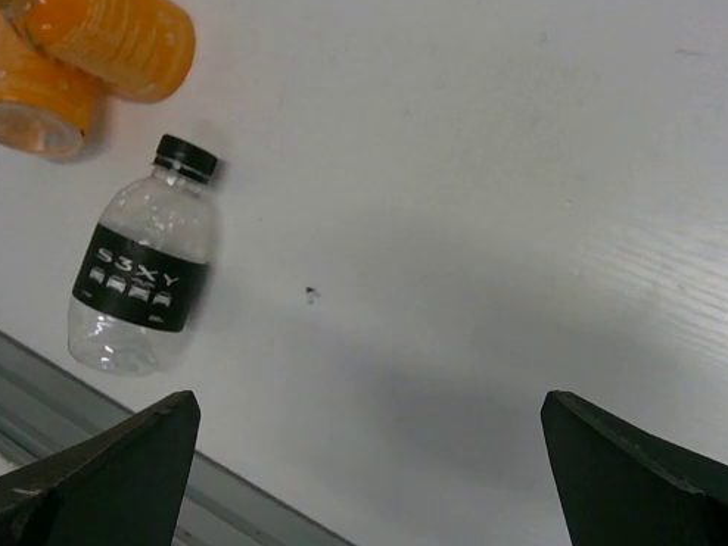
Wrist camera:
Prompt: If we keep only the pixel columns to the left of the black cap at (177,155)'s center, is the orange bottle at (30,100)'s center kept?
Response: yes

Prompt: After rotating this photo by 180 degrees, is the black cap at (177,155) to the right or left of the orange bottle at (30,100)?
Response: left

